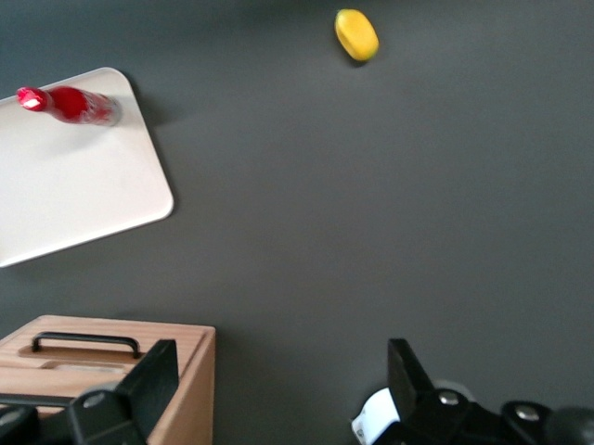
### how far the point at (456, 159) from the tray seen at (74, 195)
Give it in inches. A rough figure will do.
27 inches

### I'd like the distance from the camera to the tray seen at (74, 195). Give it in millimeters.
624 millimeters

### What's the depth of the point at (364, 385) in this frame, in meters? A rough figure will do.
0.73 meters

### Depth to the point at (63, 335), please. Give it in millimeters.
557 millimeters

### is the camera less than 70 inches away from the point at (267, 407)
yes

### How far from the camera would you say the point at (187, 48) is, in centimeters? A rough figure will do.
58 centimeters

